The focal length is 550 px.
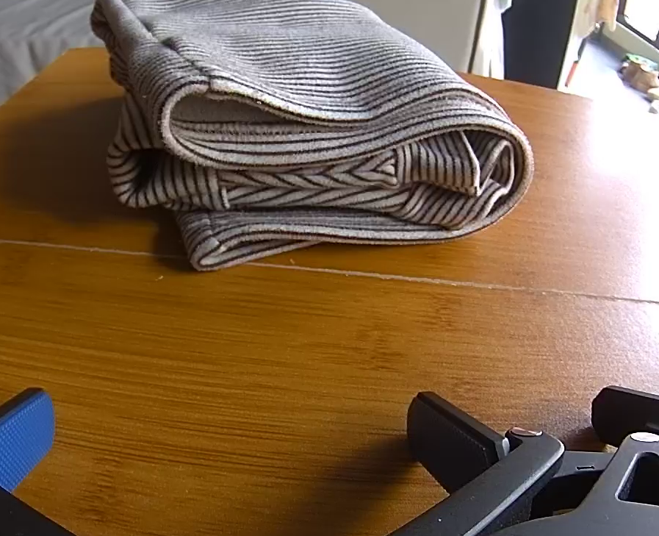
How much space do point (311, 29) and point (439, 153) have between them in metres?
0.090

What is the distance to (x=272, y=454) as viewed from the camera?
147 millimetres

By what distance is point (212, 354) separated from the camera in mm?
172

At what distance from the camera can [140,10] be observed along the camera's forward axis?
241 mm

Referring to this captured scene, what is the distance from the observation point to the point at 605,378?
0.186 meters

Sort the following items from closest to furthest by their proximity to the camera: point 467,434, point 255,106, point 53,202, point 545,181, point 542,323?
point 467,434
point 255,106
point 542,323
point 53,202
point 545,181

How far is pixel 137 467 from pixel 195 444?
18 millimetres

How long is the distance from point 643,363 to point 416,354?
0.100 metres

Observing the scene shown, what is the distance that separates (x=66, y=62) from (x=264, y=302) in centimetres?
30.6

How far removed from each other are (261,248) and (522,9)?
1215 millimetres

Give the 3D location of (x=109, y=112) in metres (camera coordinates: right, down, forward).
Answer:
(-0.130, -0.094, 0.303)

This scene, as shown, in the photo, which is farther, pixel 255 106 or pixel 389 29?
pixel 389 29

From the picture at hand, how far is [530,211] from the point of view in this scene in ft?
0.881

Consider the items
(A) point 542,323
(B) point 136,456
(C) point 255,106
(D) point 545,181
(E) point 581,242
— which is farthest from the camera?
(D) point 545,181

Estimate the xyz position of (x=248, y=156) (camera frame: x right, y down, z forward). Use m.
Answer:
(-0.027, -0.038, 0.184)

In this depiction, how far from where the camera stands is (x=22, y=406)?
106 millimetres

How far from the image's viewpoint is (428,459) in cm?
13.1

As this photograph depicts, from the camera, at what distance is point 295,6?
0.869 feet

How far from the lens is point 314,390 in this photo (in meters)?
0.167

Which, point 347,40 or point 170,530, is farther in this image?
point 347,40

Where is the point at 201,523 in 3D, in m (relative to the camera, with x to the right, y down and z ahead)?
(-0.030, 0.065, 0.127)

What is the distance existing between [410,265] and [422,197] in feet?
0.093

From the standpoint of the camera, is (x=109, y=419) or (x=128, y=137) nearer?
(x=109, y=419)
